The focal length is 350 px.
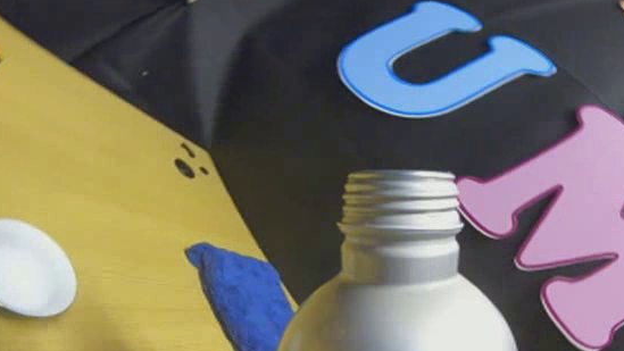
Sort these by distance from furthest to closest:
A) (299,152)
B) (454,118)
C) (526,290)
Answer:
1. (299,152)
2. (454,118)
3. (526,290)

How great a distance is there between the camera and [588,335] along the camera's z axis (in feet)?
0.94

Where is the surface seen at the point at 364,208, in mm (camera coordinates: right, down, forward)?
(13, 10, 87)

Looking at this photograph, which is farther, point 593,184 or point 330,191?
point 330,191

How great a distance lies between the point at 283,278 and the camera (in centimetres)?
55.7

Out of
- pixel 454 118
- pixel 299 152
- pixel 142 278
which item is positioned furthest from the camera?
pixel 299 152

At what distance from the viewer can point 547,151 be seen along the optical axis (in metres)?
0.39

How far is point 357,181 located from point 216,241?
417 mm

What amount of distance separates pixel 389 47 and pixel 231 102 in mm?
333

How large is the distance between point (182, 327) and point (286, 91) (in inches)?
19.27

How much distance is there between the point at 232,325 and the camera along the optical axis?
1.066 ft

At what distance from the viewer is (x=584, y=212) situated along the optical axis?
1.110 feet

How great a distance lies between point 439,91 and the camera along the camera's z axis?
1.580 ft

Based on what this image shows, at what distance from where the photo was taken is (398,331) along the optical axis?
0.230 feet

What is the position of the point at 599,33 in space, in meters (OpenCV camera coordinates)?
(0.454, -0.339, 0.379)

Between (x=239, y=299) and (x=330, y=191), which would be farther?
(x=330, y=191)

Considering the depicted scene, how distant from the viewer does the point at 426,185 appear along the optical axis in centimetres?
8.4

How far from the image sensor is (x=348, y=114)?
55.2 cm

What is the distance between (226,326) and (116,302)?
141mm

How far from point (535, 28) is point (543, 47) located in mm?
50

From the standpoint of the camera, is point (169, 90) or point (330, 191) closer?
point (330, 191)

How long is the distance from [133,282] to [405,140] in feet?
1.34

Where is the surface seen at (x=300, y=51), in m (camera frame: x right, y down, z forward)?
(-0.037, -0.278, 0.627)
